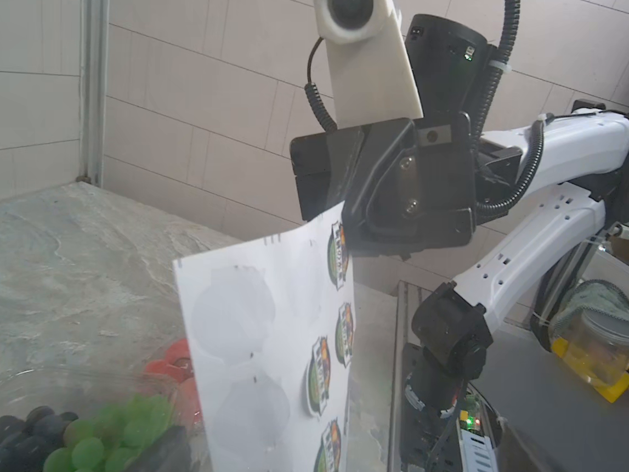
Q: Which way and how far, horizontally and vertically, to line the fingers up with the sticker sheet located at x=264, y=294?
A: 2.2 cm to the left, 3.0 cm up.
Q: Moving forward 4 cm along where it's aimed, does the hand stay short of the sticker sheet located at x=264, y=294?
A: No.
